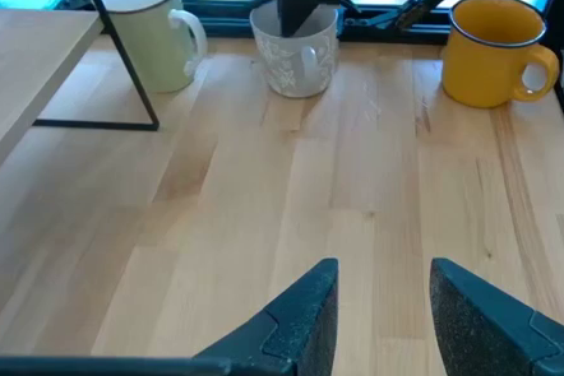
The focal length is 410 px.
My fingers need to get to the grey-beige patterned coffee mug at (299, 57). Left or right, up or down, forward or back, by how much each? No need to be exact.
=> The fingertips need to go 7 centimeters left, 5 centimeters up and 42 centimeters forward.
